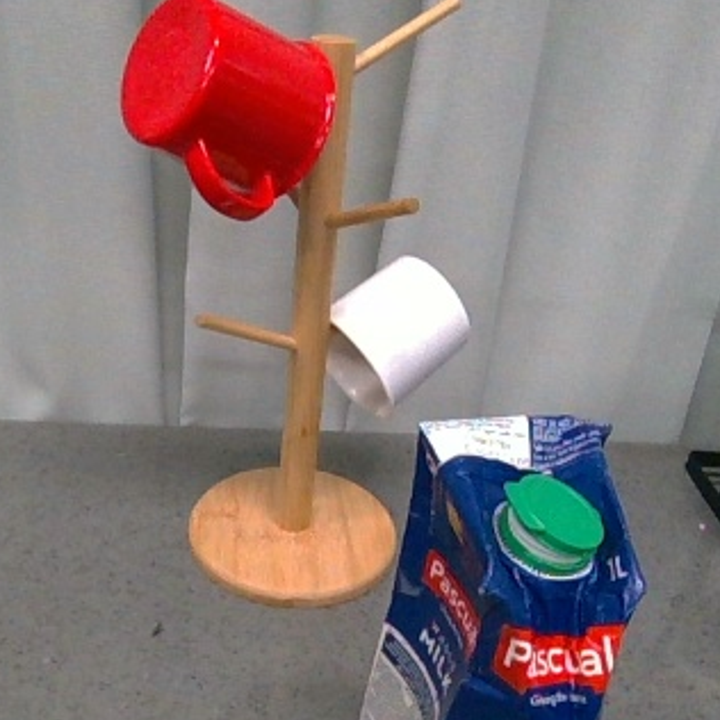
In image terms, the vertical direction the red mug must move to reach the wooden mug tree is down.
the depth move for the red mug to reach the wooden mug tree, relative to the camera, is farther
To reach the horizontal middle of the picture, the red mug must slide right.
